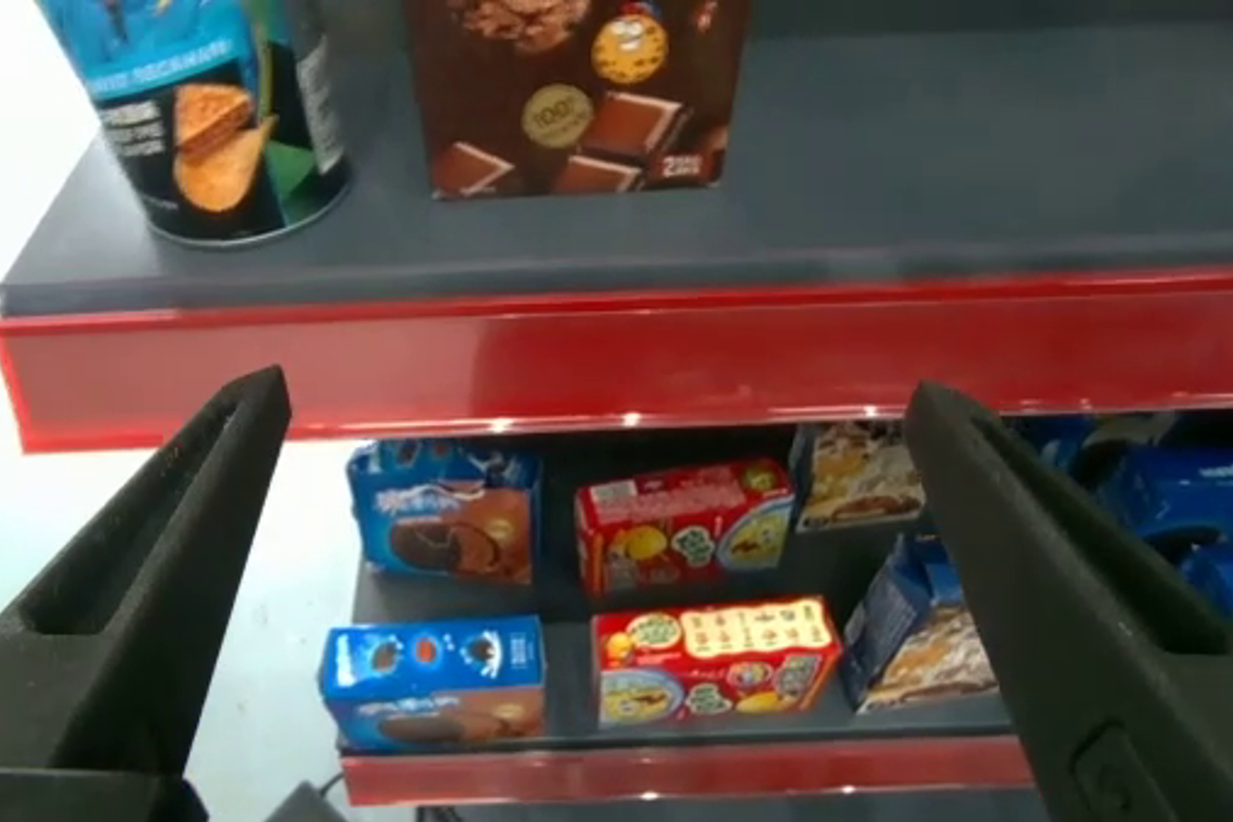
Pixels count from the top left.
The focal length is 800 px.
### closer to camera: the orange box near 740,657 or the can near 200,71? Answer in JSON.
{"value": "can"}

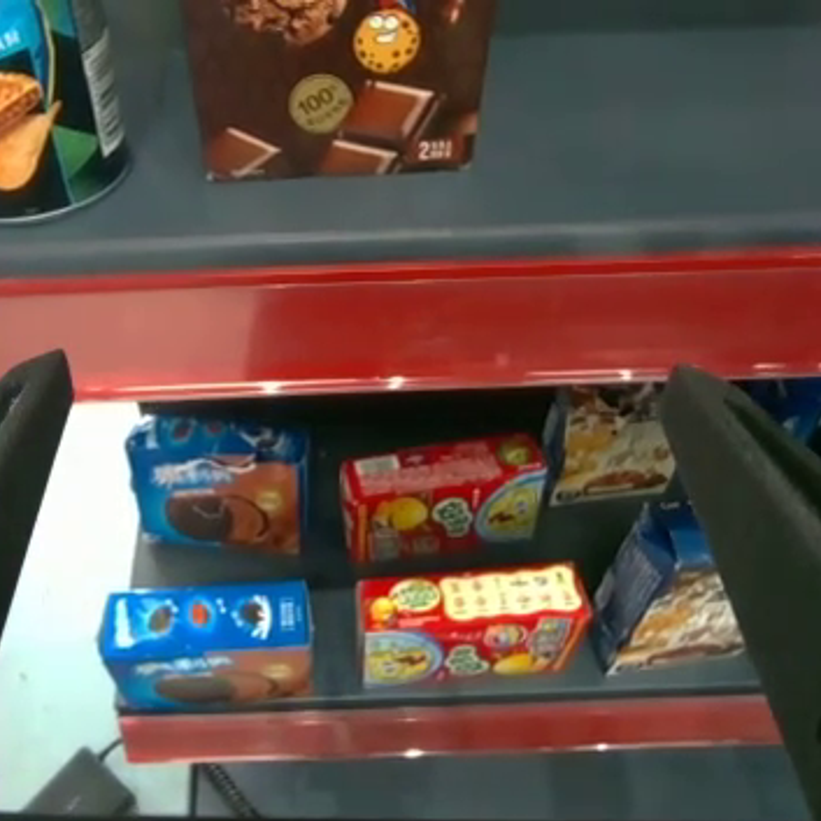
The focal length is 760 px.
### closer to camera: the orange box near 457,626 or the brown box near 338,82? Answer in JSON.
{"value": "brown box"}

